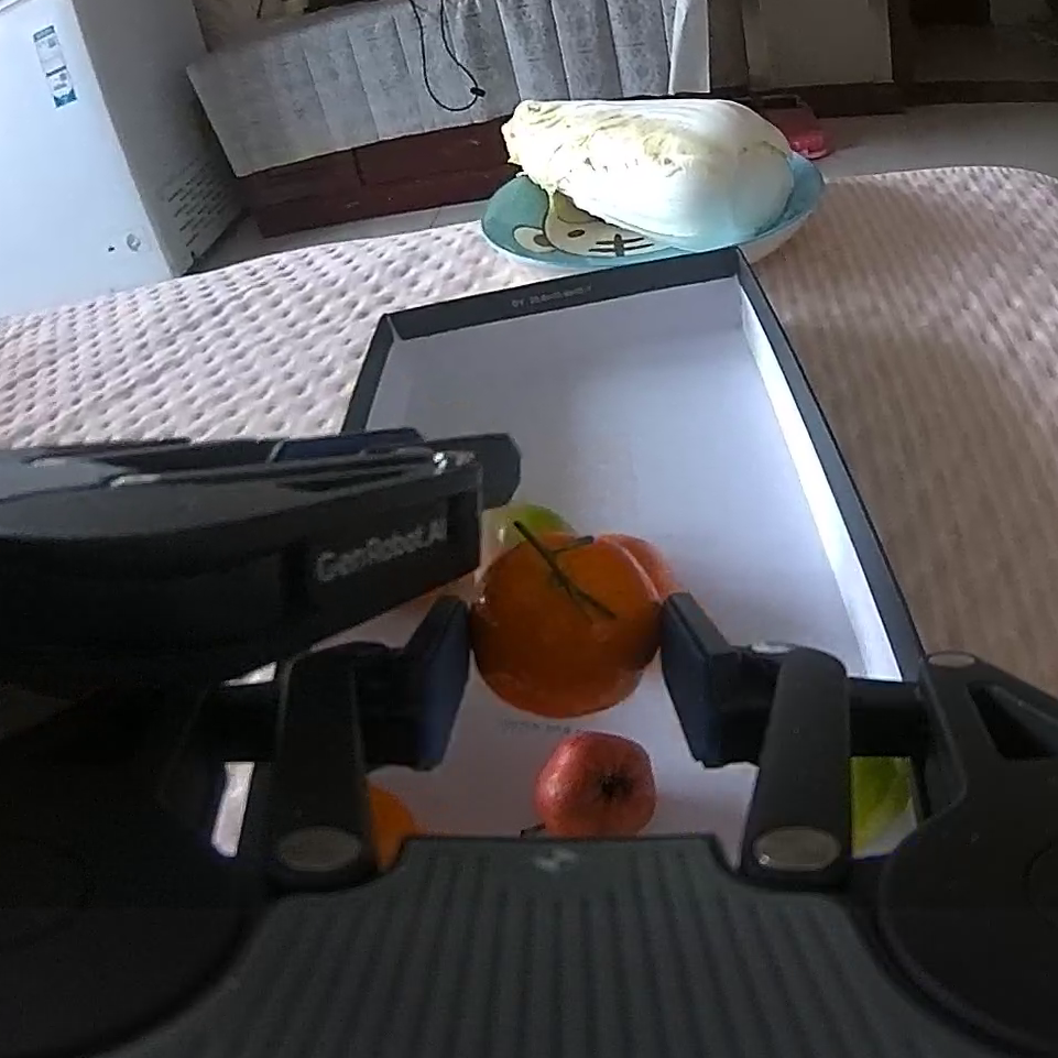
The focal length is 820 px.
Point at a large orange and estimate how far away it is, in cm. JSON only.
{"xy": [565, 630], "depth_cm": 12.7}
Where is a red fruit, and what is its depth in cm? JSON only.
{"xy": [598, 784], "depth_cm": 18.5}
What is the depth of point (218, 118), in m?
1.793
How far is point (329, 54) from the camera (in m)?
1.682
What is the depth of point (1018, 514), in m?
0.260
